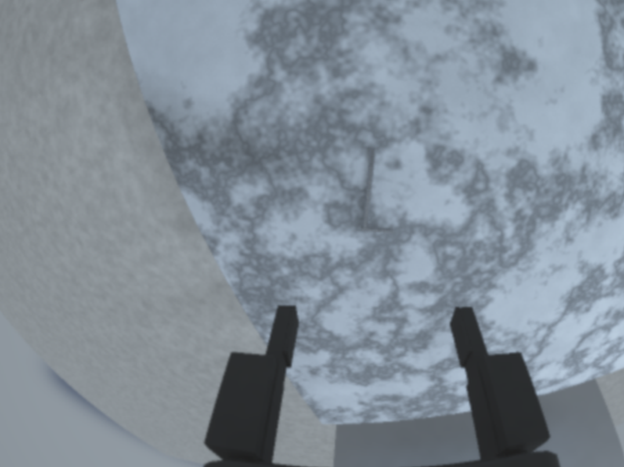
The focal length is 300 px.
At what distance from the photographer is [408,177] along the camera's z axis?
0.628 feet

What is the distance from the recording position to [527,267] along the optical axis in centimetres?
21.2

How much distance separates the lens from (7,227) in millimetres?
1365

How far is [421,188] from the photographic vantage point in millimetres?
194

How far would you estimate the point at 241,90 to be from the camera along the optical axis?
17.6 centimetres

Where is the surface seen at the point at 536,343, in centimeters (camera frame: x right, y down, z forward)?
(25.6, 12.4, 26.3)

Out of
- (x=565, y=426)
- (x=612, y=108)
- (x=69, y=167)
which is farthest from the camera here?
(x=69, y=167)

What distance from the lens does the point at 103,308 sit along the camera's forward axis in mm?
1580

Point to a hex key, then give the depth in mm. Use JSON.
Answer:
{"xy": [368, 196], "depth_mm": 200}

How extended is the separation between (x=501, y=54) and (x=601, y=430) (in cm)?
66.8

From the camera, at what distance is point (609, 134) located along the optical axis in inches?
5.40

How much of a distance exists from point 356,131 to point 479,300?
185 mm

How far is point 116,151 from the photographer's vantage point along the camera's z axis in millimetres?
983

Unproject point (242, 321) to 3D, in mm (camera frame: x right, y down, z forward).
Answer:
(-339, 415, 1389)

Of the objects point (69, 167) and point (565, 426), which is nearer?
point (565, 426)

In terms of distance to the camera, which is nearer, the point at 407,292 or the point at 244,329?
the point at 407,292

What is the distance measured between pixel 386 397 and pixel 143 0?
0.482m

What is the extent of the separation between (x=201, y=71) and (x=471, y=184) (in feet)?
0.643
